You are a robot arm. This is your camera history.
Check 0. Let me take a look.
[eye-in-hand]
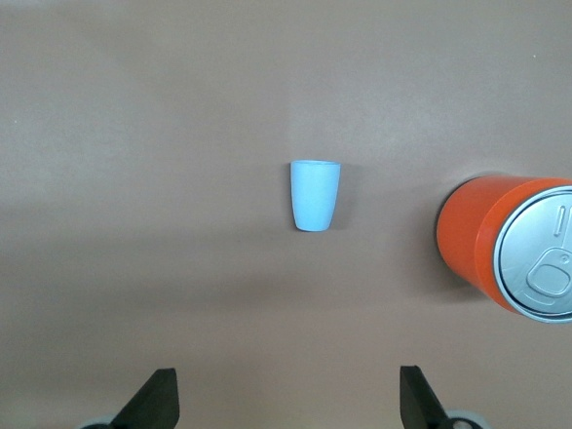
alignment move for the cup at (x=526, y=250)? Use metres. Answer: right by 0.268 / up by 0.009
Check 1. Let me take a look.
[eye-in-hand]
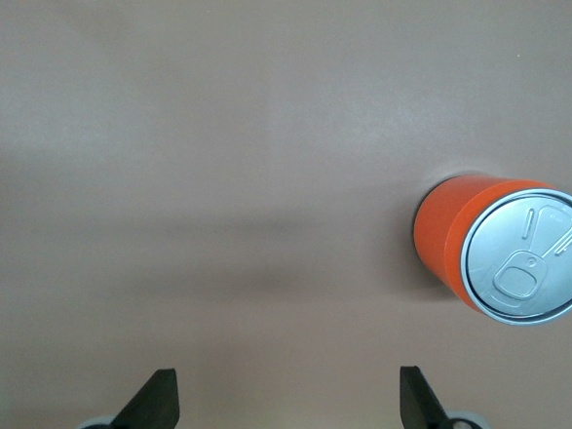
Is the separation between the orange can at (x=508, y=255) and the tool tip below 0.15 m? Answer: no
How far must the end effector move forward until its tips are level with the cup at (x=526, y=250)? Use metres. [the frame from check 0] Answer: 0.285
